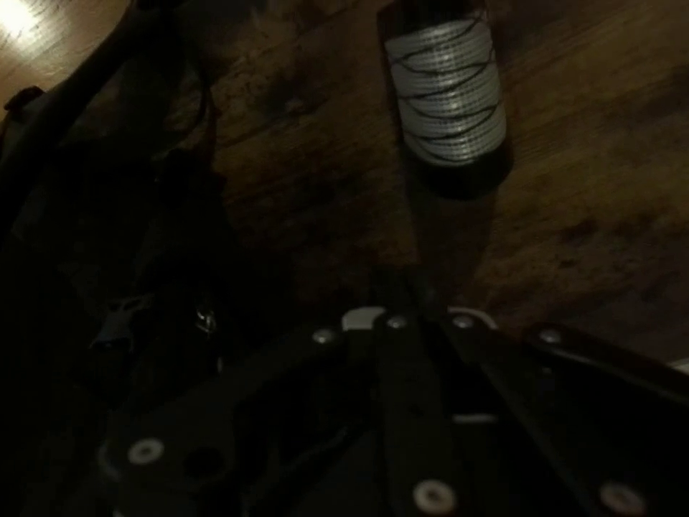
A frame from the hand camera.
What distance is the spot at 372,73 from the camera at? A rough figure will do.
It's roughly 0.33 meters from the lens.
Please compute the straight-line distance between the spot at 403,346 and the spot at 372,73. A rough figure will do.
I get 0.25 meters.
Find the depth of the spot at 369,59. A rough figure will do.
Its depth is about 0.33 meters.
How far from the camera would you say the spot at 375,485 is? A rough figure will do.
Around 0.08 meters.
